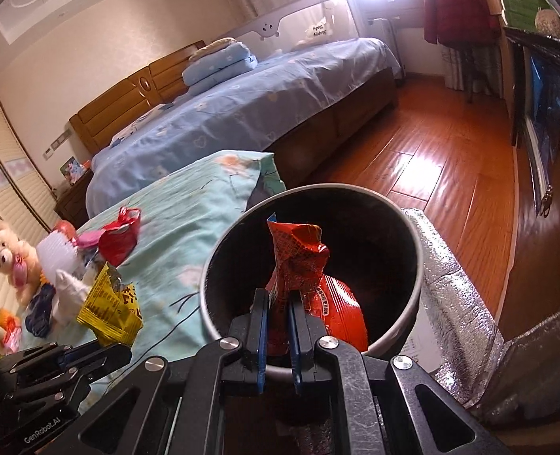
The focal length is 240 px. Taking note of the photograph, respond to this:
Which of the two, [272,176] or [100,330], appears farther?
[272,176]

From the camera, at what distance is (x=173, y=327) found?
0.172 metres

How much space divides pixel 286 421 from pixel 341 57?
4.249 feet

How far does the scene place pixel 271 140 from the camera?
31.61 inches

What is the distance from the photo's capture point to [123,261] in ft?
0.853

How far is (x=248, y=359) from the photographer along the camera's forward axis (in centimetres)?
7.3

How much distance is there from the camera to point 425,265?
400 millimetres

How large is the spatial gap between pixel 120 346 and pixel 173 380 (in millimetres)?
97

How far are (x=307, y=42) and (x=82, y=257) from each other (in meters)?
2.029

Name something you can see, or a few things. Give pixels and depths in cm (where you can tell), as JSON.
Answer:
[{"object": "bin", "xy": [413, 238], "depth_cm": 17.8}, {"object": "yellow wrapper", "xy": [110, 310], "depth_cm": 12.7}, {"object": "silver foil mat", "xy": [451, 278], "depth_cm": 35.4}, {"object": "orange-red snack bag", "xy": [304, 261], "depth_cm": 10.6}, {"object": "teddy bear", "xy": [12, 254]}, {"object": "blue bed", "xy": [250, 107], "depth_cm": 71.5}]

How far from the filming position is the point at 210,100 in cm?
69.3

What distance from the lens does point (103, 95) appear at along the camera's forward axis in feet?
5.662

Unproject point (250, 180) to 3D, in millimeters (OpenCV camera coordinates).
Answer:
(-48, -78, 394)

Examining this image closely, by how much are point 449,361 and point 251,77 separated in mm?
1007

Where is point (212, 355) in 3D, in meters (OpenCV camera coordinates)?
(-0.022, 0.042, 0.069)

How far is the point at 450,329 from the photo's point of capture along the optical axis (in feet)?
0.991

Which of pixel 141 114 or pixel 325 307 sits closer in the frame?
pixel 325 307

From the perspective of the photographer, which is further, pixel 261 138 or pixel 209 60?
pixel 209 60
